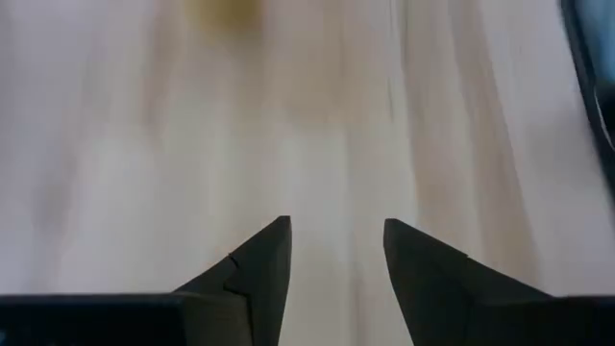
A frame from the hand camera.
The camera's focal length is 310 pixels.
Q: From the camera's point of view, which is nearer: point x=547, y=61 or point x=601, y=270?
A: point x=601, y=270
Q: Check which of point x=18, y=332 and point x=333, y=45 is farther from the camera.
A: point x=333, y=45
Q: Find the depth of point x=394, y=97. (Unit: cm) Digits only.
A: 22.7
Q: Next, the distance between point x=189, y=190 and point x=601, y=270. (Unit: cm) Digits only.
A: 27.8
